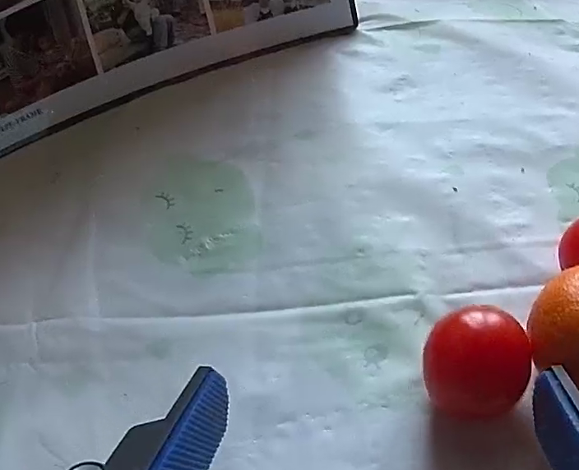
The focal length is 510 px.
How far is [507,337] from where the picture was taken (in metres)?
0.112

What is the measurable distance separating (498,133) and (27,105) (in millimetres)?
241

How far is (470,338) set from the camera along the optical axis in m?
0.113

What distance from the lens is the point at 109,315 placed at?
0.165 meters

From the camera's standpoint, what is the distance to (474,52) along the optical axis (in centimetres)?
24.2

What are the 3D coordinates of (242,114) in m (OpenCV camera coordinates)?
(-0.023, -0.056, 0.233)

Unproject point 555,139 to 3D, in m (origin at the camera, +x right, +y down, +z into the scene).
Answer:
(0.110, -0.041, 0.189)

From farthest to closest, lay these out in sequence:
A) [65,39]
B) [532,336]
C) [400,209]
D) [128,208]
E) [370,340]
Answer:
[65,39] > [128,208] > [400,209] > [370,340] > [532,336]

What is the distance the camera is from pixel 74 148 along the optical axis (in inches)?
9.51

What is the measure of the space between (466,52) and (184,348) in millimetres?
203

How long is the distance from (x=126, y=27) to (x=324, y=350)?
0.664 feet

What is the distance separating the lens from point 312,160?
0.201 metres

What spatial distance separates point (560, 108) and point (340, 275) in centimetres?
13.6

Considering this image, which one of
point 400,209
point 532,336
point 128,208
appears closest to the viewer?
point 532,336

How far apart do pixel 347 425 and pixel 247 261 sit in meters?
0.067

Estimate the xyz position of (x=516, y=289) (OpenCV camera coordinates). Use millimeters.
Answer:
(70, 17, 145)

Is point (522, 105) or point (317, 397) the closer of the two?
point (317, 397)

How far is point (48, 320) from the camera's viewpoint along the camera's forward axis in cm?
16.9

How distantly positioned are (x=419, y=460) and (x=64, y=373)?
11.4 centimetres

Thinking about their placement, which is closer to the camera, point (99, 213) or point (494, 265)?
point (494, 265)

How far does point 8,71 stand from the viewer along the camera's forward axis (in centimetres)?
23.6

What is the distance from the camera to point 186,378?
144 millimetres
